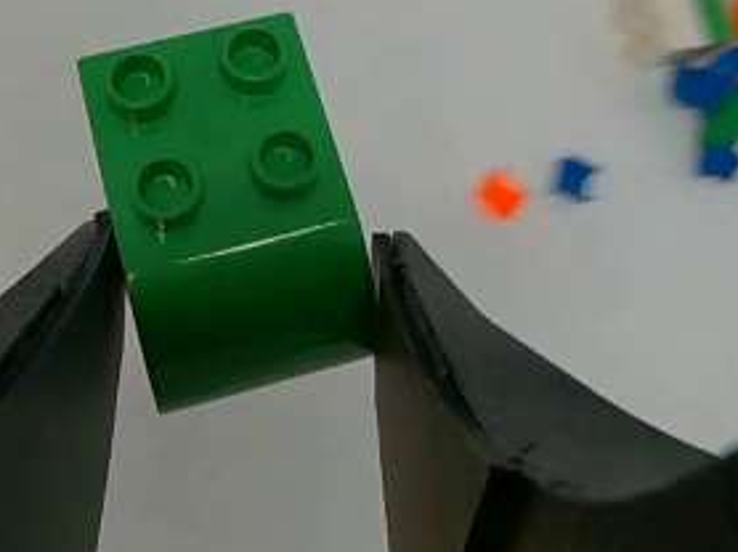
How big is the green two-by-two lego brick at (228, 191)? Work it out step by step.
Actual span: about 4.9 cm
Edges: (190, 34), (274, 380)
Apparent span = sqrt((274 - 190)^2 + (380 - 34)^2) = 356 px
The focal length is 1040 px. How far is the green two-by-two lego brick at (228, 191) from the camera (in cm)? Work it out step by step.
Depth = focal length * actual span / apparent span = 1040 * 4.9 / 356 = 14.3 cm
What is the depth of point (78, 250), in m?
0.132
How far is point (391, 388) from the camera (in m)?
0.116
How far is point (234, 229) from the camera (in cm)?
13.3
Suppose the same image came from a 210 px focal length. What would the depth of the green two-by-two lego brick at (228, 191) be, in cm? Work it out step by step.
Depth = focal length * actual span / apparent span = 210 * 4.9 / 356 = 2.9 cm
